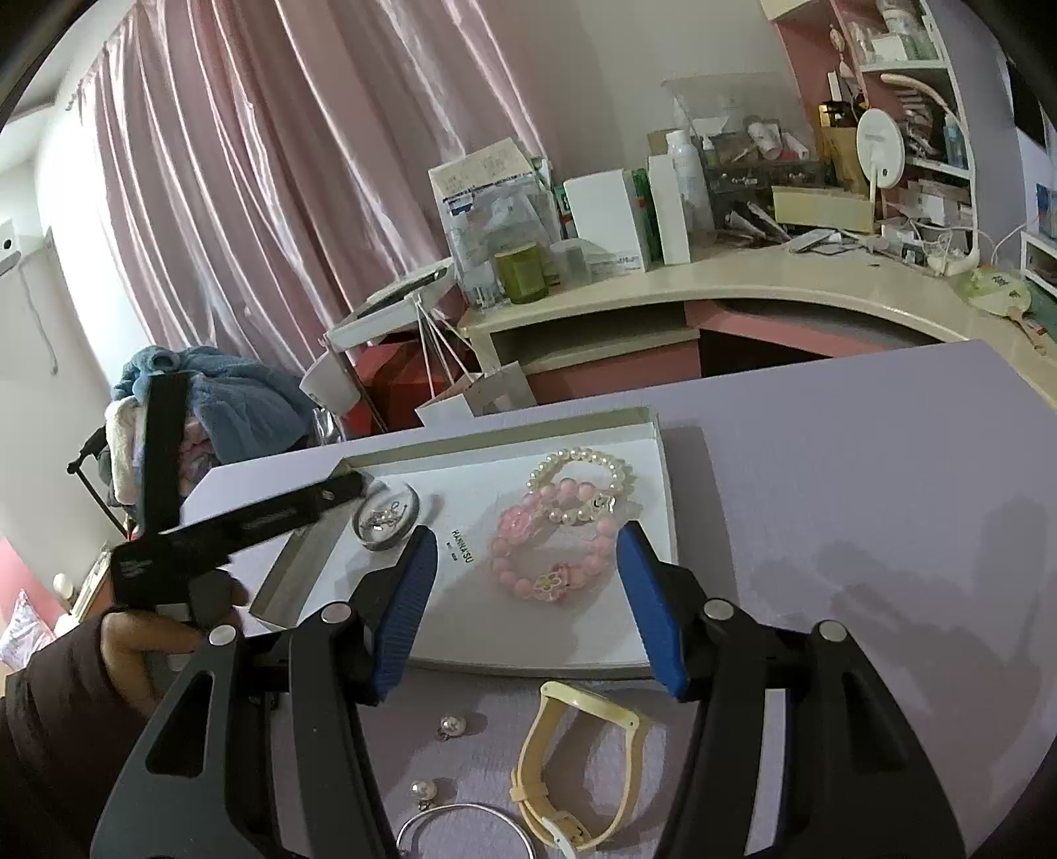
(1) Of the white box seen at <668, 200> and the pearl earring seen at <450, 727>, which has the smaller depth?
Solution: the pearl earring
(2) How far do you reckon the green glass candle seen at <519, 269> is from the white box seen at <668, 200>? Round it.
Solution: 29 cm
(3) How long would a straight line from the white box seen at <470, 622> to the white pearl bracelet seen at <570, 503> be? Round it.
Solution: 10 cm
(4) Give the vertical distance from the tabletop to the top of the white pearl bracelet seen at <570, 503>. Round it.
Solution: 2 cm
